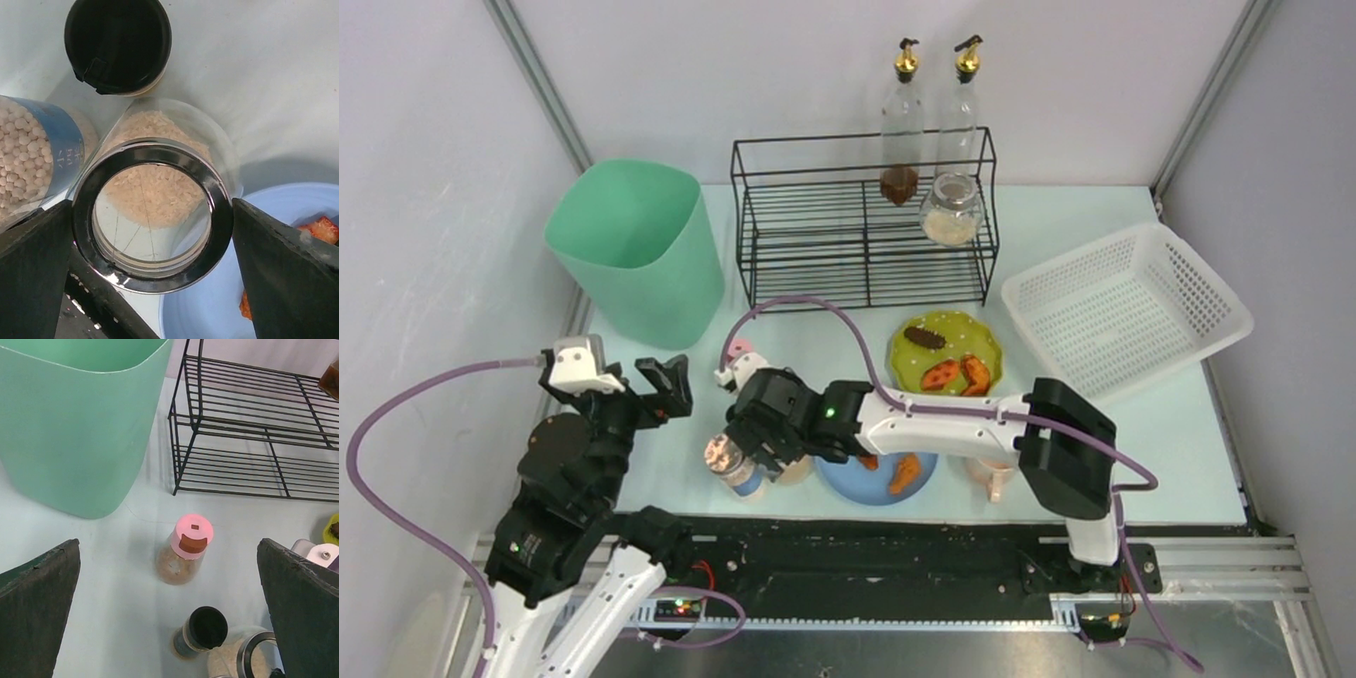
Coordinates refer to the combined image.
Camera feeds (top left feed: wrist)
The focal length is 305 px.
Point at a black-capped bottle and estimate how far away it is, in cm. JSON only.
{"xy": [119, 42], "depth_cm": 11.3}
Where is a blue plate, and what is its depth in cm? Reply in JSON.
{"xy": [289, 212], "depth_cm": 22.7}
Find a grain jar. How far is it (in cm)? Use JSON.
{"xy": [152, 205], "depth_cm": 23.4}
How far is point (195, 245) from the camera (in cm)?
13.6
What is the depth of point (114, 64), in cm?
11.4
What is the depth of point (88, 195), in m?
0.125
